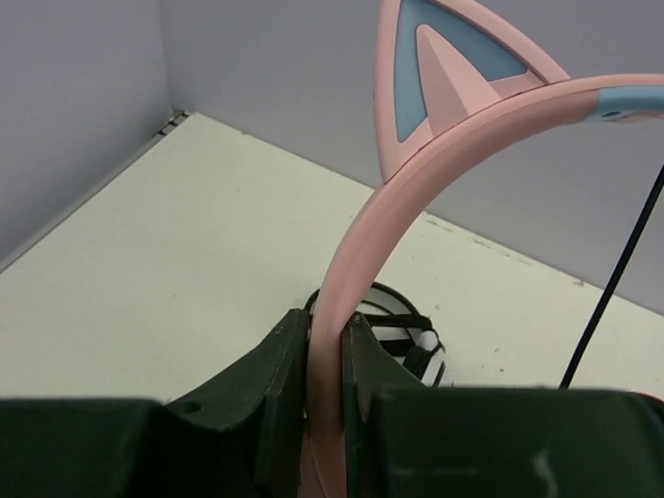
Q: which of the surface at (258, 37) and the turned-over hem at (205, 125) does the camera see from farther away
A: The camera can't see the turned-over hem from here.
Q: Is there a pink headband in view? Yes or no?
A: Yes
